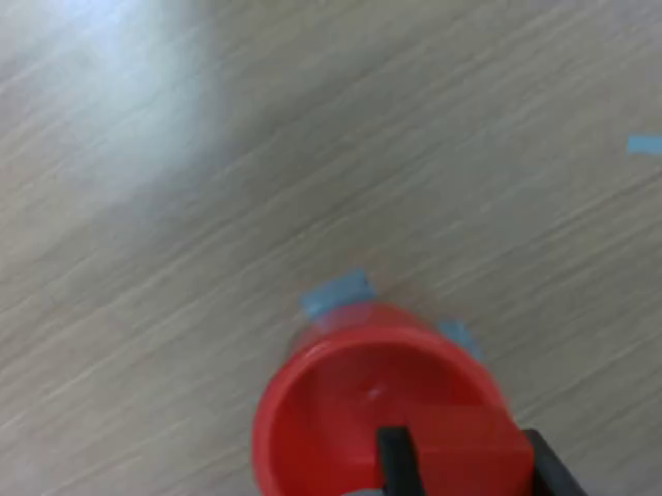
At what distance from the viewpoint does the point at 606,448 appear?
312 millimetres

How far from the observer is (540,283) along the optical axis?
0.30 metres

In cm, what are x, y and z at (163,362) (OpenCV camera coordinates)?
(-7.9, 5.3, 30.1)

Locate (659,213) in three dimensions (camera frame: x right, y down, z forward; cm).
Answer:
(15.2, -1.7, 29.4)

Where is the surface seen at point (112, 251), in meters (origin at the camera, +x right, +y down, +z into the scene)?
(-0.100, 0.001, 0.293)

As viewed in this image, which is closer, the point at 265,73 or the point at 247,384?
the point at 265,73

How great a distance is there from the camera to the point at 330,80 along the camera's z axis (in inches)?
11.12

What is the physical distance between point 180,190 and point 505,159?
5.86 inches

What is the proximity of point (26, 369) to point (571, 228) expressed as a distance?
263mm

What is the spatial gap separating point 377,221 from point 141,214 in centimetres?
10.8

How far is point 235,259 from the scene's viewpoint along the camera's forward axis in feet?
0.97

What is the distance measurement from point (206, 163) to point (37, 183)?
7.6 cm

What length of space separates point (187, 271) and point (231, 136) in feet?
0.21

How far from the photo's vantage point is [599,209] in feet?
0.96

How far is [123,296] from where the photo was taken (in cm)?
29.6

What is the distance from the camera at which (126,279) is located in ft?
0.97

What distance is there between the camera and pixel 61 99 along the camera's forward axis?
0.925 feet

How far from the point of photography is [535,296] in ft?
0.98

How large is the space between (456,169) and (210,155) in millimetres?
112
